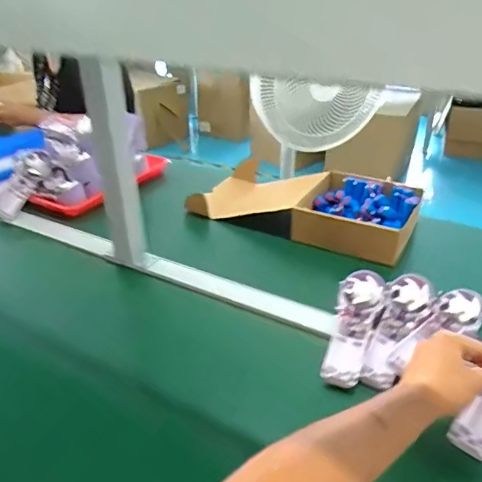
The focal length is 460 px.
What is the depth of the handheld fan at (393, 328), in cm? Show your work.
Edge pixels: (417, 274), (379, 390)
Real size ~ 16.4 cm
Apparent size = sqrt((417 - 379)**2 + (390 - 274)**2) = 122 px
Distance = focal length * real size / apparent size = 460 * 16.4 / 122 = 61.8 cm
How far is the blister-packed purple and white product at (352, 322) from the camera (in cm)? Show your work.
Edge pixels: (367, 269), (340, 388)
Real size ~ 16.5 cm
Apparent size = sqrt((367 - 340)**2 + (388 - 269)**2) = 122 px
Distance = focal length * real size / apparent size = 460 * 16.5 / 122 = 62.2 cm
